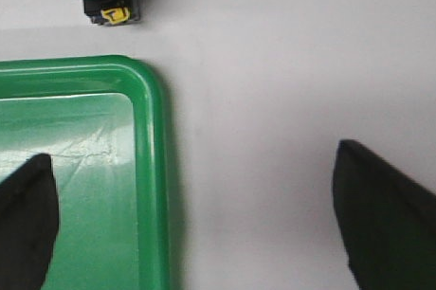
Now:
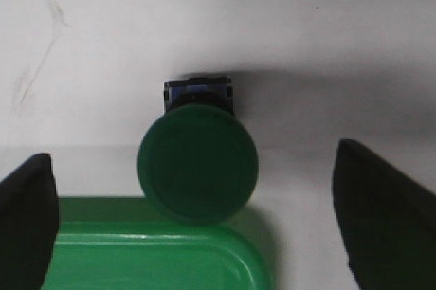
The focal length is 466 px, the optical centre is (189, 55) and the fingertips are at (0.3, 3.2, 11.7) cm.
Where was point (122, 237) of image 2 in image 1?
[50, 68]
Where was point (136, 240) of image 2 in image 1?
[61, 67]
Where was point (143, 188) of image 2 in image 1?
out of view
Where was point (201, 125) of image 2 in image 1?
out of view
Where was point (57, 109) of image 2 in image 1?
[15, 4]
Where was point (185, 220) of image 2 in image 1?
out of view
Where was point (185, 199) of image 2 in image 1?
out of view
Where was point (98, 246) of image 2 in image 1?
[33, 76]
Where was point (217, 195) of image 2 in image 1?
out of view
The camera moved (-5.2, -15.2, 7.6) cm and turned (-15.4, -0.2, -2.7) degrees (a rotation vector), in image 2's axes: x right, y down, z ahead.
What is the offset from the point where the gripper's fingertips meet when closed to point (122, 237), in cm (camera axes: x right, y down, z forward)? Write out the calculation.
In image 1: (50, 68)
Lens distortion: small
Without the rotation = (50, 68) rotated by (15.4, 0.2, 2.7) degrees = (50, -66)
Shift in y = -66 − 237 = -303 px
Pixels from centre = -66 − 55 = -121 px
Depth = (focal length × move down − pixels from centre × move ahead) / shift = (466 × (-15.2) − (-121) × 7.6) / (-303) = (-7083.2 − (-919.6)) / (-303) = -6163.6 / (-303) = 20.3 cm
Right of the camera = (x − centre x) × depth / focal length = (122 − 189) × 20.3 / 466 = -2.9 cm
Down from the camera = (y − centre y) × depth / focal length = (237 − 55) × 20.3 / 466 = 7.9 cm
Offset = (right, down, depth) − fingertips = (-2.9, 7.9, 20.3) − (0.3, 3.2, 11.7) = (-3.2, 4.7, 8.6) cm
Between the fingers? no
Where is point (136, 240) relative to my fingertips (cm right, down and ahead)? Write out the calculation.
In image 1: (61, 67)
Lens distortion: small
Without the rotation = (61, 67) rotated by (15.4, 0.2, 2.7) degrees = (61, -67)
Shift in y = -67 − 240 = -307 px
Pixels from centre = -67 − 55 = -122 px
Depth = (focal length × move down − pixels from centre × move ahead) / shift = (466 × (-15.2) − (-122) × 7.6) / (-307) = (-7083.2 − (-927.2)) / (-307) = -6156 / (-307) = 20.1 cm
Right of the camera = (x − centre x) × depth / focal length = (136 − 189) × 20.1 / 466 = -2.3 cm
Down from the camera = (y − centre y) × depth / focal length = (240 − 55) × 20.1 / 466 = 8.0 cm
Offset = (right, down, depth) − fingertips = (-2.3, 8.0, 20.1) − (0.3, 3.2, 11.7) = (-2.6, 4.8, 8.4) cm
Between the fingers? no
